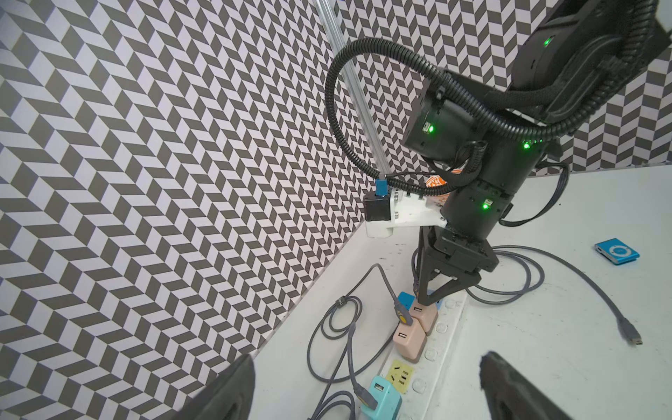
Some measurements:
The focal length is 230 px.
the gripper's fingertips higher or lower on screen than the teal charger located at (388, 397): Higher
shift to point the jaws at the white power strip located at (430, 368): Right: 10 centimetres, down: 22 centimetres
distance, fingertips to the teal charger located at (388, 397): 24 centimetres
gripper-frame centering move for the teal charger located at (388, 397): Right: 4 centimetres, down: 21 centimetres
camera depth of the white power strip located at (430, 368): 33 centimetres
